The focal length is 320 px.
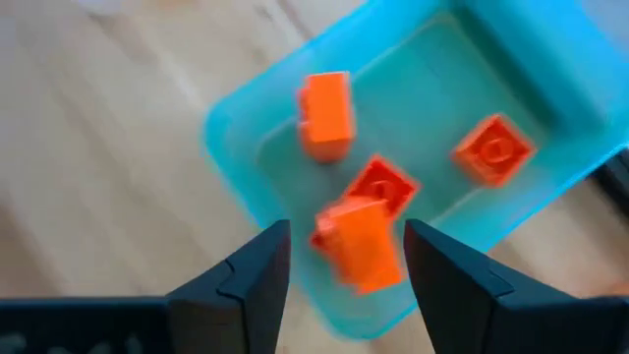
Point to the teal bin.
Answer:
[236, 147]

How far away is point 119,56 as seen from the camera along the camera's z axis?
0.712 ft

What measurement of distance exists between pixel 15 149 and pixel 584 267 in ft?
1.256

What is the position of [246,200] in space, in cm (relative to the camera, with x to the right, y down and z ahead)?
(-3.5, 1.0, 14.8)

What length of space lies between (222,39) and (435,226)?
19.0 centimetres

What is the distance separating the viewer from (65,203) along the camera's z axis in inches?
8.17

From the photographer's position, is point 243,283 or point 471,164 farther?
point 471,164

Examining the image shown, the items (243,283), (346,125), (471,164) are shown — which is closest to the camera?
(243,283)

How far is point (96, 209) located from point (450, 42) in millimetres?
261

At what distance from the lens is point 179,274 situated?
0.204 meters

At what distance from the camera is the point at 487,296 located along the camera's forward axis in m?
0.061

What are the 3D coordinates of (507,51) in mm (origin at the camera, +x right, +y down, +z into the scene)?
(119, -81, 202)

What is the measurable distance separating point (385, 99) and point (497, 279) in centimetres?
16.6

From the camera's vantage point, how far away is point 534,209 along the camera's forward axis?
0.472 ft

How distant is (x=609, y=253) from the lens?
0.207 m

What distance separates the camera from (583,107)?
17.7 cm

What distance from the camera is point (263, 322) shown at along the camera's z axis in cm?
7.3

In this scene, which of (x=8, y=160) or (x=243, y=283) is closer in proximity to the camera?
(x=243, y=283)
